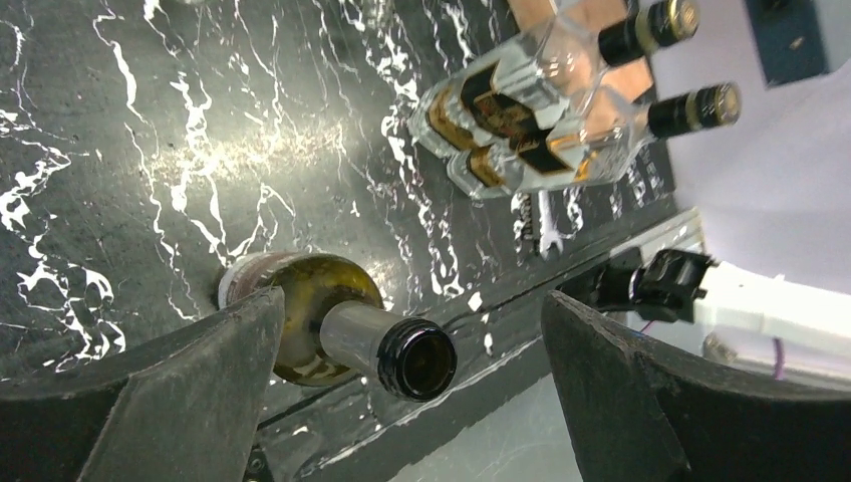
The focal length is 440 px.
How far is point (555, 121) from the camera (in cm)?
35.5
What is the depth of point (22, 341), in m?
0.311
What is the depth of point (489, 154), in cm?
43.6
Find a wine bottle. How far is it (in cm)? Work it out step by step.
Location: (580, 153)
Opposite edges: (585, 115), (616, 181)
Apparent span = √((616 - 585)² + (181 - 115)²) = 73 px
Actual span ≈ 6.3 cm
Depth = focal length · actual span / apparent span = 440 · 6.3 / 73 = 38.0 cm
